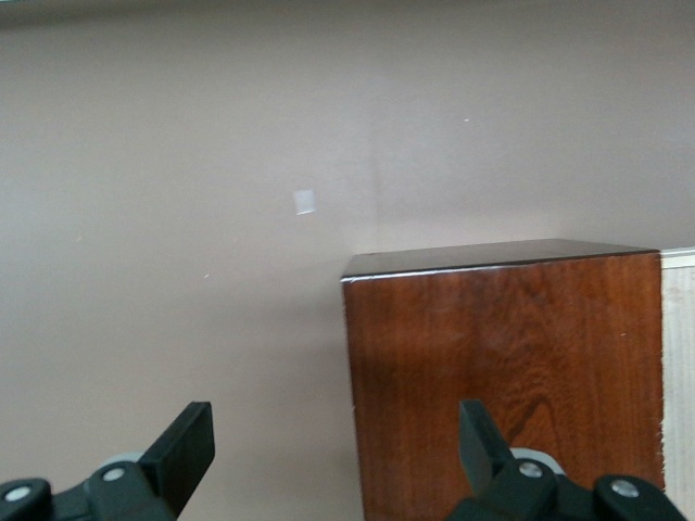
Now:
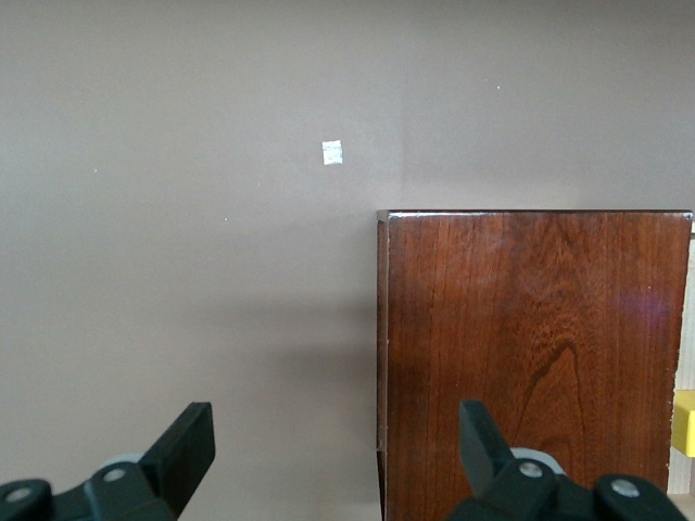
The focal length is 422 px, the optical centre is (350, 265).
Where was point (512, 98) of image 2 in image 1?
[481, 129]
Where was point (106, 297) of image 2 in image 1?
[100, 360]
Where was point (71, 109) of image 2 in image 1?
[52, 182]
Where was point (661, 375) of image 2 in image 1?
[647, 425]
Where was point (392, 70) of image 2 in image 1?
[357, 113]
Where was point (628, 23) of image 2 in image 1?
[594, 42]
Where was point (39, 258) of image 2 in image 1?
[34, 327]
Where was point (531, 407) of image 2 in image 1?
hidden
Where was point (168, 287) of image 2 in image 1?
[157, 345]
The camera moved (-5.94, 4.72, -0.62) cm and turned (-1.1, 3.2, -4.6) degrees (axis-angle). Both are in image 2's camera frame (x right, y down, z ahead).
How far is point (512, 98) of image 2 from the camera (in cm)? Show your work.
Same point in image 1: (481, 129)
Lens distortion: small
Corrected for the turn = (481, 129) rotated by (1.1, -3.2, 4.6) degrees = (467, 132)
Shift in x = 467 - 512 = -45 px
Pixels from centre = 467 - 350 = 117 px
Depth = (focal length * move right - pixels from centre * move ahead) / shift = (422 * (-5.94) - 117 * (-0.62)) / (-45) = (-2506.68 - (-72.54)) / (-45) = -2434.14 / (-45) = 54.1 cm
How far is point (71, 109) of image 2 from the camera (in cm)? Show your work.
Same point in image 1: (52, 182)
Lens distortion: small
Corrected for the turn = (52, 182) rotated by (1.1, -3.2, 4.6) degrees = (22, 144)
Shift in x = 22 - 71 = -49 px
Pixels from centre = 22 - 350 = -328 px
Depth = (focal length * move right - pixels from centre * move ahead) / shift = (422 * (-5.94) - (-328) * (-0.62)) / (-49) = (-2506.68 - 203.36) / (-49) = -2710.04 / (-49) = 55.3 cm
